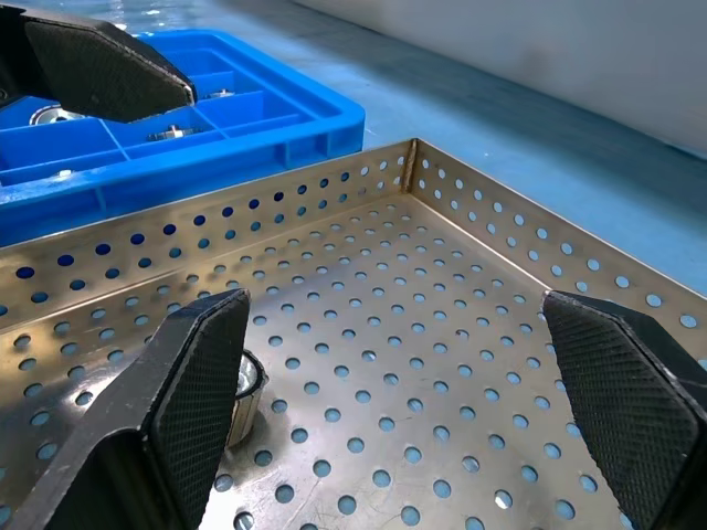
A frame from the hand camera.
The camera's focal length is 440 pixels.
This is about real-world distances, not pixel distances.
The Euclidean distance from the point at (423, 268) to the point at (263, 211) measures 3.6 inches.
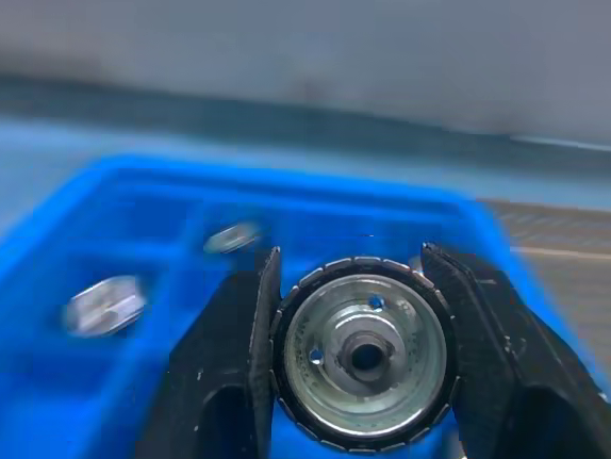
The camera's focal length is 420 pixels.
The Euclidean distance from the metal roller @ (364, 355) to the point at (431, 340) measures 0.5 inches.
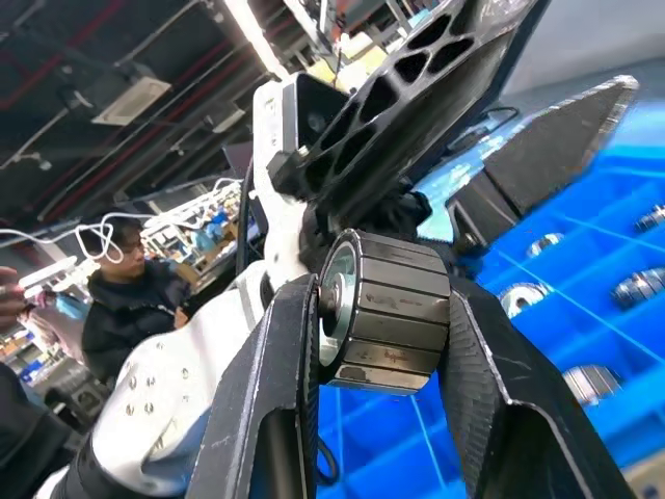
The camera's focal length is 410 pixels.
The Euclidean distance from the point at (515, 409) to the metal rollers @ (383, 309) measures 1.2 inches.
